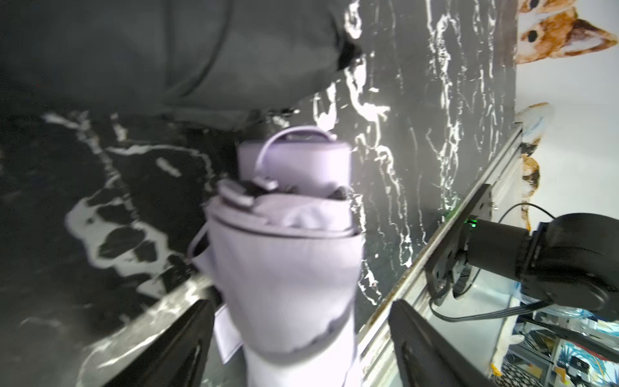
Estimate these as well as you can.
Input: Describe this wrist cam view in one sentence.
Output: A rolled lilac fabric item stands between dark gripper fingers over a black surface with white marbling, with a dark fabric item at the top and a black clamp-like mount on the right.
Input: Quick one: depth of the point at 284,268?
Output: I'd estimate 7.5 cm.
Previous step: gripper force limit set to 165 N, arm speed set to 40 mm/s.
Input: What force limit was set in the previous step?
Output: 165 N
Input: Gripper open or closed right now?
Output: The gripper is open.
Input: The spot at pixel 366,21 from the spot at pixel 156,267, distance?
Output: approx 19.7 cm
Input: Please give distance of the point at 284,268 from the spot at pixel 345,14.
Output: Roughly 15.8 cm in a straight line.
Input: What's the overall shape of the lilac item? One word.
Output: Cylindrical
